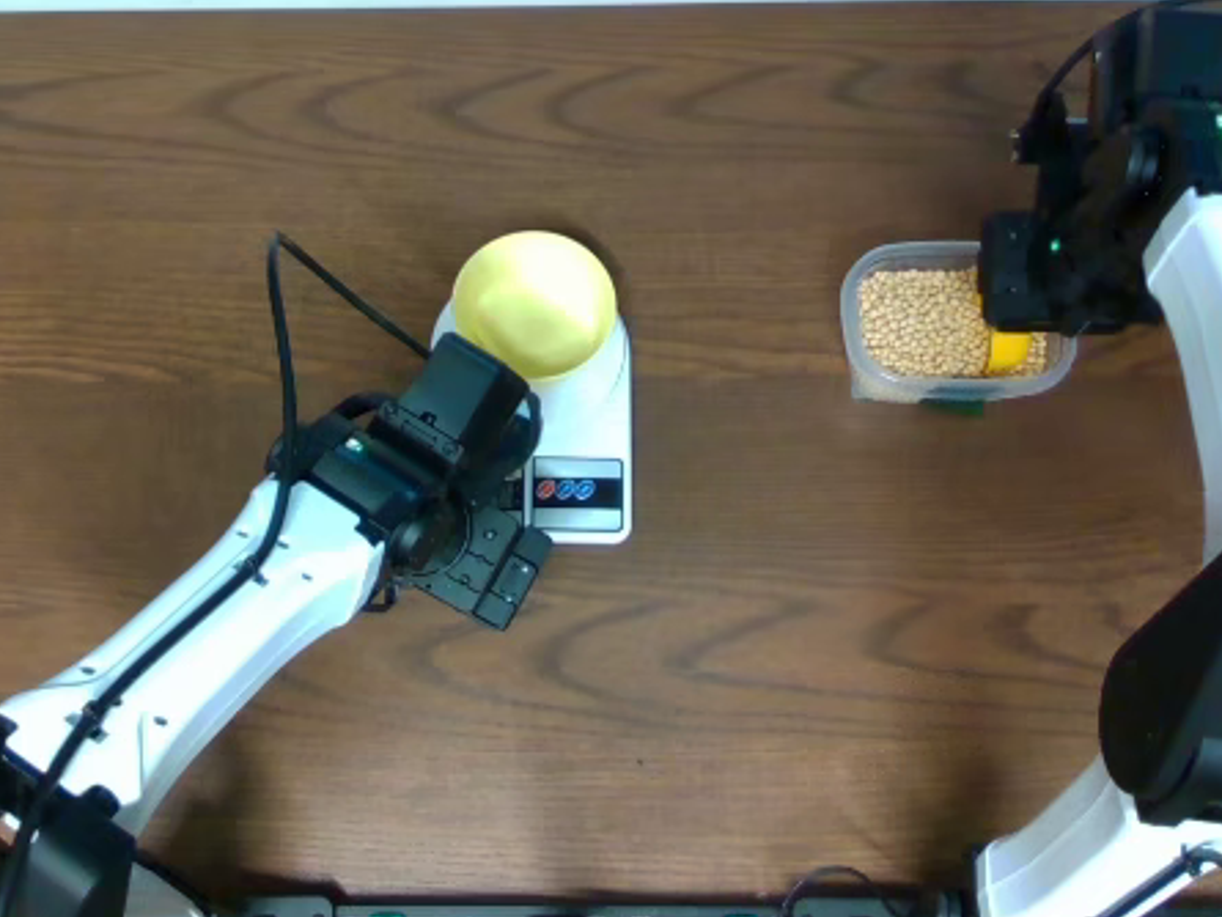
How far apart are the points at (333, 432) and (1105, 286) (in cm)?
42.5
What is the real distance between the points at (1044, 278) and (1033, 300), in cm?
2.0
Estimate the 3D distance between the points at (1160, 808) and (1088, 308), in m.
0.319
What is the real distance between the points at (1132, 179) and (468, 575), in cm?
39.9
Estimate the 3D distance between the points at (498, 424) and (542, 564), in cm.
13.3
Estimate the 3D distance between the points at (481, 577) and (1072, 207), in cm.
38.5
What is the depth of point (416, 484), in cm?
58.1
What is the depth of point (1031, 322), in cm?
72.9
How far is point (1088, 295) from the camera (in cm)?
68.6
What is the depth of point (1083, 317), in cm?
72.1
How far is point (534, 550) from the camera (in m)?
0.766
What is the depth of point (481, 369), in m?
0.636
